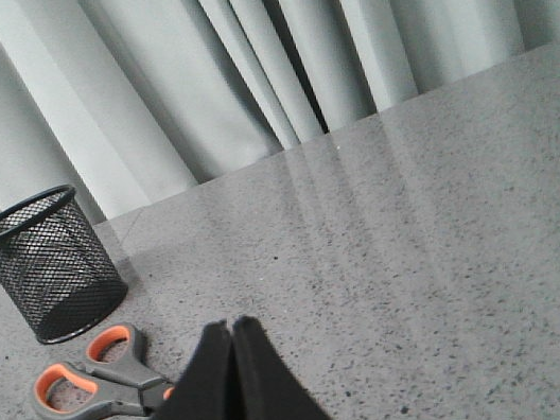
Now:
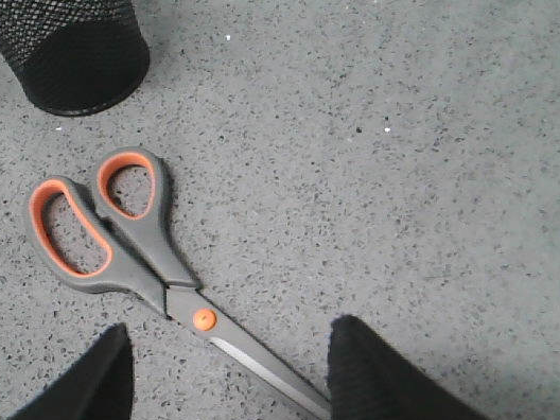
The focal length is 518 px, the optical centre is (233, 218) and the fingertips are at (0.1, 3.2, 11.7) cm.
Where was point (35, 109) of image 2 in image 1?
[44, 346]
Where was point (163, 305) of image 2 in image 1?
[139, 401]
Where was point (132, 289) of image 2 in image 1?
[113, 401]
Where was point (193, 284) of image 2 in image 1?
[161, 378]
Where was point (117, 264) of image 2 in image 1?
[100, 390]
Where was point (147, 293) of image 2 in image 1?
[126, 397]
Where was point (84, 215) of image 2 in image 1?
[75, 375]
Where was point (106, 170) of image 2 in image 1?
[93, 346]
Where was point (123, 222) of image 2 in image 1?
[105, 366]
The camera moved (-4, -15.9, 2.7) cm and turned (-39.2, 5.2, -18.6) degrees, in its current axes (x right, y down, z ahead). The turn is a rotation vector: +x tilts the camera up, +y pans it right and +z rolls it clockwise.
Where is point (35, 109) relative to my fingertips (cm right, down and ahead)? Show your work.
In image 1: (44, 346)
Lens distortion: small
With the camera's turn undone = (44, 346) rotated by (39.2, -5.2, 18.6) degrees = (-10, -116)
Parallax in y = -116 - 109 = -225 px
Pixels from centre = -116 - 218 = -334 px
Depth = (focal length * move down - pixels from centre * move ahead) / parallax = (518 * (-15.9) - (-334) * 2.7) / (-225) = (-8236.2 - (-901.8)) / (-225) = -7334.4 / (-225) = 32.6 cm
Right of the camera = (x - centre x) * depth / focal length = (35 - 233) * 32.6 / 518 = -12.5 cm
Down from the camera = (y - centre y) * depth / focal length = (109 - 218) * 32.6 / 518 = -6.9 cm
From the fingertips = (right, down, depth) - fingertips = (-12.5, -6.9, 32.6) - (0.1, 3.2, 11.7) = (-12.6, -10.1, 20.9) cm
Between the fingers? no
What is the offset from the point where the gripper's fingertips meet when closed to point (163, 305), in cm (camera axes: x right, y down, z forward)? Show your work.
In image 1: (139, 401)
Lens distortion: small
With the camera's turn undone = (139, 401) rotated by (39.2, -5.2, 18.6) degrees = (90, -13)
Parallax in y = -13 - 305 = -318 px
Pixels from centre = -13 - 218 = -231 px
Depth = (focal length * move down - pixels from centre * move ahead) / parallax = (518 * (-15.9) - (-231) * 2.7) / (-318) = (-8236.2 - (-623.7)) / (-318) = -7612.5 / (-318) = 23.9 cm
Right of the camera = (x - centre x) * depth / focal length = (163 - 233) * 23.9 / 518 = -3.2 cm
Down from the camera = (y - centre y) * depth / focal length = (305 - 218) * 23.9 / 518 = 4.0 cm
From the fingertips = (right, down, depth) - fingertips = (-3.2, 4.0, 23.9) - (0.1, 3.2, 11.7) = (-3.3, 0.8, 12.2) cm
Between the fingers? no
